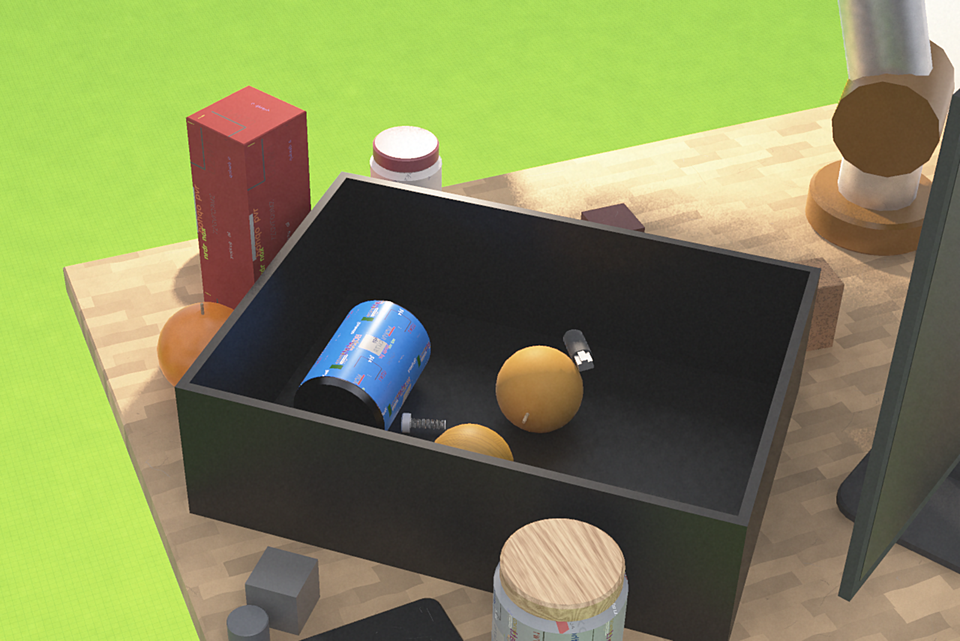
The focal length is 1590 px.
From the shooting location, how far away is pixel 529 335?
1348mm

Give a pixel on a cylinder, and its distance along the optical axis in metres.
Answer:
(248, 624), 1.058 metres

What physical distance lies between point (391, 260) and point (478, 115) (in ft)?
6.486

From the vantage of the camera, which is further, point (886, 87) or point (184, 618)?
point (184, 618)

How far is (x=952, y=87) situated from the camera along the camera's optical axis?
4.716 ft

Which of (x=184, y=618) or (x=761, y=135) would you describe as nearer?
(x=761, y=135)

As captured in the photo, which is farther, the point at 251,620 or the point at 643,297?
the point at 643,297

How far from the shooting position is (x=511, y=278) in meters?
1.326

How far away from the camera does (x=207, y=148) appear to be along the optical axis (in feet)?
4.109

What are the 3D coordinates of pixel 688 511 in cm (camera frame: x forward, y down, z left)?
(101.3, 12.1, -13.2)

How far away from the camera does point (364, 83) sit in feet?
11.126

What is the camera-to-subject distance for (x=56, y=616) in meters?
2.180

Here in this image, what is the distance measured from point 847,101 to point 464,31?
2279 millimetres

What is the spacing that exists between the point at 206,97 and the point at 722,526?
2.499 metres

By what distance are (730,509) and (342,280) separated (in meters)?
0.395

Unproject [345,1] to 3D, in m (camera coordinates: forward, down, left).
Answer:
(3.700, -0.739, 0.312)

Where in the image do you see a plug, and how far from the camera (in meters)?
(578, 350), 1.230 meters

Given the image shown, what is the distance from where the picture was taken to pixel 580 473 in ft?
3.975

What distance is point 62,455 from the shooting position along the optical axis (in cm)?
244.0
